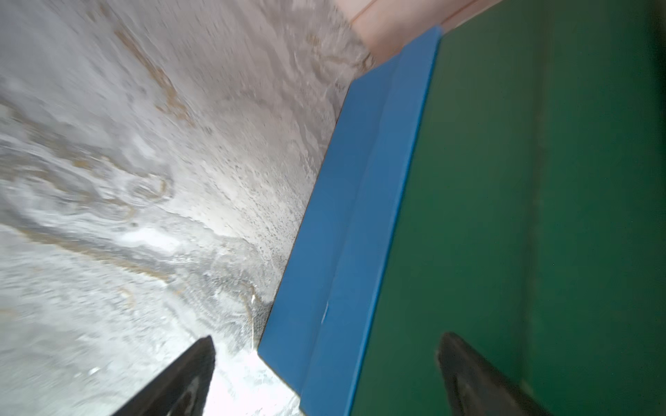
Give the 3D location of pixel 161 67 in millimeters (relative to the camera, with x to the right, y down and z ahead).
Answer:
(-128, -105, 179)

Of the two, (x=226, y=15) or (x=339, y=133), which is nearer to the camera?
(x=226, y=15)

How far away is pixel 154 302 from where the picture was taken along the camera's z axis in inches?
6.85

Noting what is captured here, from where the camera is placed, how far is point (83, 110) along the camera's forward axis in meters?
0.151

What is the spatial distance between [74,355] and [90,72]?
0.563 ft

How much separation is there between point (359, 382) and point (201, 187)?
18.0 cm

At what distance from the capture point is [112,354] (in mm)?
158

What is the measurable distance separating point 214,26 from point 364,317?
25.8 cm

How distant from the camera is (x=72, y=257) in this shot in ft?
0.482

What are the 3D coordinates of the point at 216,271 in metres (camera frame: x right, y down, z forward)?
(-0.096, 0.048, 0.202)

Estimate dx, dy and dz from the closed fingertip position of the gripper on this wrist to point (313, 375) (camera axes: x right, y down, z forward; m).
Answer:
(-0.011, 0.061, 0.075)

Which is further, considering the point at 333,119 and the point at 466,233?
the point at 333,119

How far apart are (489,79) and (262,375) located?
1.002 feet

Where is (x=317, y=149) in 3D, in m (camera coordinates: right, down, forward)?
(-0.012, -0.069, 0.276)

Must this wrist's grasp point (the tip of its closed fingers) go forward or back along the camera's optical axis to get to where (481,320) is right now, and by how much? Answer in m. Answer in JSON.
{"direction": "forward", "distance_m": 0.024}

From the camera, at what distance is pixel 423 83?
208mm

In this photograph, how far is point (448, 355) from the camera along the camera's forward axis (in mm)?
90

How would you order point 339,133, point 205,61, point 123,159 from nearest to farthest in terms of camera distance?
point 123,159, point 205,61, point 339,133

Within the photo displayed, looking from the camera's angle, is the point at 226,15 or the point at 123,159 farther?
the point at 226,15

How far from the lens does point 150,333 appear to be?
0.563ft

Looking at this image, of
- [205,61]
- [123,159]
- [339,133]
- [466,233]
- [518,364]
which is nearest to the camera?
[518,364]

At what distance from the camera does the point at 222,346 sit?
0.670ft

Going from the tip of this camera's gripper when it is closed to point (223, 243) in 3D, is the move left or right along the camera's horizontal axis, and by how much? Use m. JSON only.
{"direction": "left", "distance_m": 0.092}

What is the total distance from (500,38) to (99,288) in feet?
1.077

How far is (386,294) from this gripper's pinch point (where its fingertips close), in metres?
0.076

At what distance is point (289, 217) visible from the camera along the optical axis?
251 millimetres

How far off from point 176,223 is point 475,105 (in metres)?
0.239
